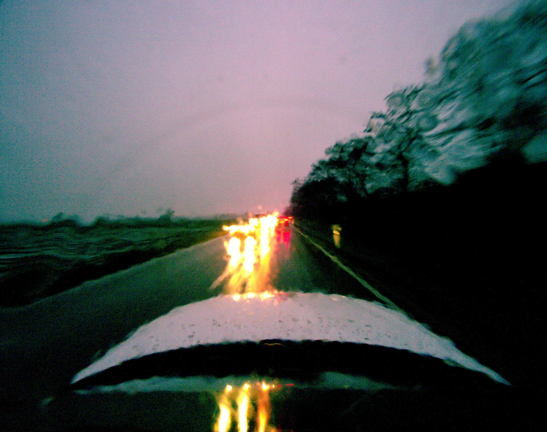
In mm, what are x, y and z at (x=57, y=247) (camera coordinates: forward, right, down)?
(21327, -22921, 3401)

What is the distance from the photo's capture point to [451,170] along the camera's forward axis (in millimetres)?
9910

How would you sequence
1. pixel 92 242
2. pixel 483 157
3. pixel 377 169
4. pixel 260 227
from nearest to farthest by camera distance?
pixel 483 157, pixel 377 169, pixel 92 242, pixel 260 227

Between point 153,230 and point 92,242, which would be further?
point 92,242

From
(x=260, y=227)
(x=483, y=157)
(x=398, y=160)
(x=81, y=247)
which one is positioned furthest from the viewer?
(x=260, y=227)

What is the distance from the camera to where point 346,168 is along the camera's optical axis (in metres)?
21.8

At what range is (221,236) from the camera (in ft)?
56.2

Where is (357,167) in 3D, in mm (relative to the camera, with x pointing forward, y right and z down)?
(23458, 9220, -5360)

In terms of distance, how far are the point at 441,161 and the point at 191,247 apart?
1978 cm

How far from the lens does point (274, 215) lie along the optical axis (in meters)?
24.1

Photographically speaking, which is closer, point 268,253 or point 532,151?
point 268,253

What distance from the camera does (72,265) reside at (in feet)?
39.7

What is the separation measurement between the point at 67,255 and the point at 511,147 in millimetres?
27327

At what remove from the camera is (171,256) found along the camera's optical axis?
9115 millimetres

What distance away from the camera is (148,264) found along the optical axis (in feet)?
24.8

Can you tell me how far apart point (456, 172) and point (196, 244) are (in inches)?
584

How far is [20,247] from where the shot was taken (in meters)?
22.8

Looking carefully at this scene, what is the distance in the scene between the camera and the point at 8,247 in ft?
76.0

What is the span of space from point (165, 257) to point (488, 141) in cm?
1203

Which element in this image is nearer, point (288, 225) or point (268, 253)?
point (268, 253)

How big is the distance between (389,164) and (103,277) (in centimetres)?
1600

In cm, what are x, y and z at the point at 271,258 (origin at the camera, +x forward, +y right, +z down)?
(747, -23, 156)

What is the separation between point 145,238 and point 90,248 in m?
9.57
